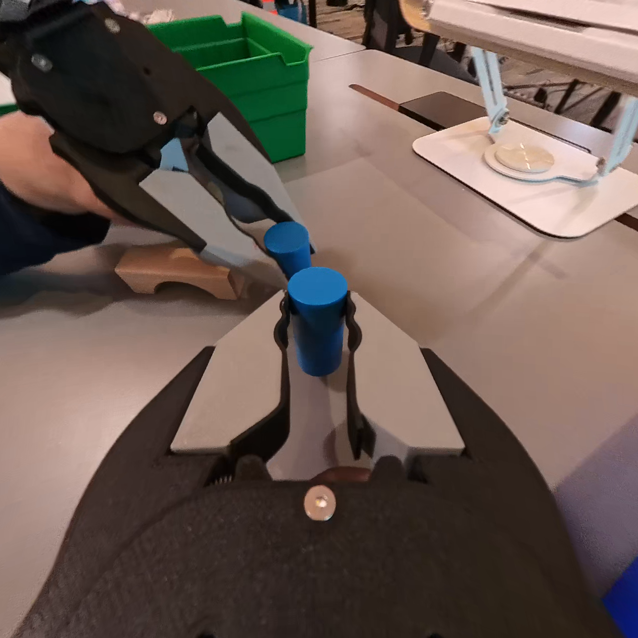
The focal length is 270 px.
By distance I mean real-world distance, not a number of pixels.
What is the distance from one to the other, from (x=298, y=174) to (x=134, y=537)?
354 millimetres

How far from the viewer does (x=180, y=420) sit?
2.70 inches

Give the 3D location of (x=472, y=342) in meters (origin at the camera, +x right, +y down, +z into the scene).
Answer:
(0.113, 0.017, 0.197)

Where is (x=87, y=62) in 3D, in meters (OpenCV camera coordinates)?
(-0.104, -0.115, 0.120)

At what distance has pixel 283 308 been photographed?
0.386 ft

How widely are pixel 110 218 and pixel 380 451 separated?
0.196 metres

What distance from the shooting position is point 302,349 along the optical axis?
152 millimetres

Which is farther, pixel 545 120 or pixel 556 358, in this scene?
pixel 545 120

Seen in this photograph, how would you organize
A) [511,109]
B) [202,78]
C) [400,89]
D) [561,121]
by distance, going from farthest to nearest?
[400,89] > [511,109] > [561,121] > [202,78]

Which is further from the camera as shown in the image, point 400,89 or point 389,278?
point 400,89

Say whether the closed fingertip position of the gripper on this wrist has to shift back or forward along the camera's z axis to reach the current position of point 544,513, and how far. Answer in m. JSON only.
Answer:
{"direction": "back", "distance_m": 0.101}

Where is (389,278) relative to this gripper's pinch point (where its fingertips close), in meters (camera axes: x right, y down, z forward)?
(0.062, -0.021, 0.080)

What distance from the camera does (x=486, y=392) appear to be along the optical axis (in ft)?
0.580

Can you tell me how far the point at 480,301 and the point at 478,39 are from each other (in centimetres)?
21.5

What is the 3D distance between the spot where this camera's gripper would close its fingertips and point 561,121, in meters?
0.497

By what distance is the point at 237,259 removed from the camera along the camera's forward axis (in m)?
0.160

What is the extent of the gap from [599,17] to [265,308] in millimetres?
274

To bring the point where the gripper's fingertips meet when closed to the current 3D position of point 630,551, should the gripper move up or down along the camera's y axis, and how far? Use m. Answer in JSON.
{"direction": "down", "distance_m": 0.129}

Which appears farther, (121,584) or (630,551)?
(630,551)

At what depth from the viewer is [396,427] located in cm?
6.7

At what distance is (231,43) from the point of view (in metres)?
0.376

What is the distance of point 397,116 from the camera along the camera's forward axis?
1.338ft

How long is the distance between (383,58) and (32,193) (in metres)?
0.690

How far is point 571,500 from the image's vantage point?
5.67 inches

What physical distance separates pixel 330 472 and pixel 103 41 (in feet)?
0.798

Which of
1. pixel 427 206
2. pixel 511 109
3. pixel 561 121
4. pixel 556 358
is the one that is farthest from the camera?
pixel 511 109

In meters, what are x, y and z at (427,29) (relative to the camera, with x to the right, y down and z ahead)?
(0.105, -0.280, 0.259)
